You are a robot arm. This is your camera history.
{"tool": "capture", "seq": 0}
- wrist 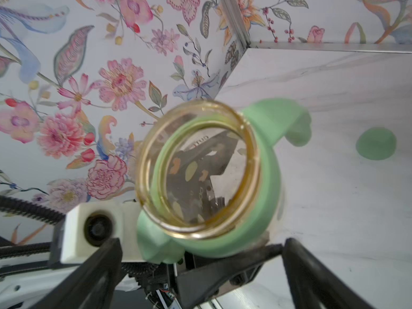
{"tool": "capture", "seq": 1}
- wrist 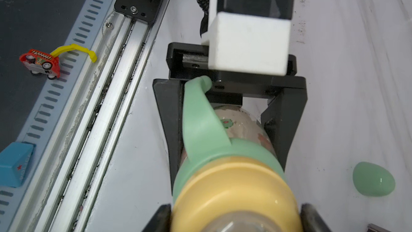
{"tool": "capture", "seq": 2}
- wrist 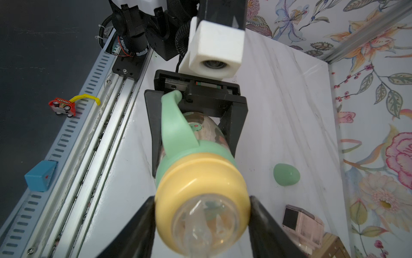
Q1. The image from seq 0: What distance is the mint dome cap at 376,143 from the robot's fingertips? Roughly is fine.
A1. 447 millimetres.

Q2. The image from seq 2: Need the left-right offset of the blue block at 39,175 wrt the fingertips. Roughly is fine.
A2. Left by 310 millimetres.

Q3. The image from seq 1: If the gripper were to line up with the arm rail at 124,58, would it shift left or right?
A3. Left.

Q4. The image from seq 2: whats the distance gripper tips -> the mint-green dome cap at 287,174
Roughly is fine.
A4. 392 millimetres.

